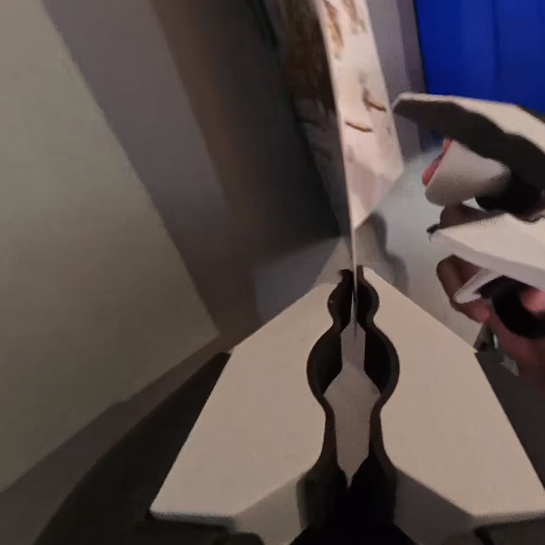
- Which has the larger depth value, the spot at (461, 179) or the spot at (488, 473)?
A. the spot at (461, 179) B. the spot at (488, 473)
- A.
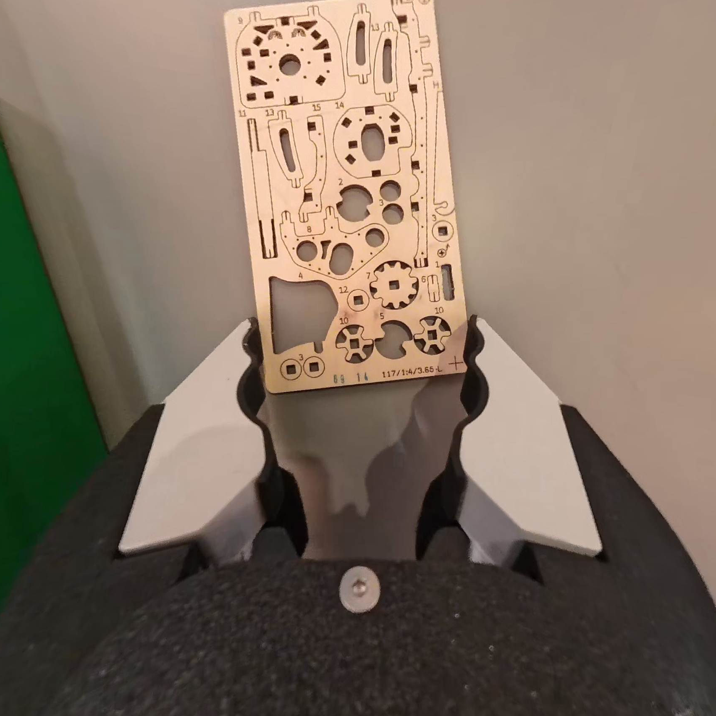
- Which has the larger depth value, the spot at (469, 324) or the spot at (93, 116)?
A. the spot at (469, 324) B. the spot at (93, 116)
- B.
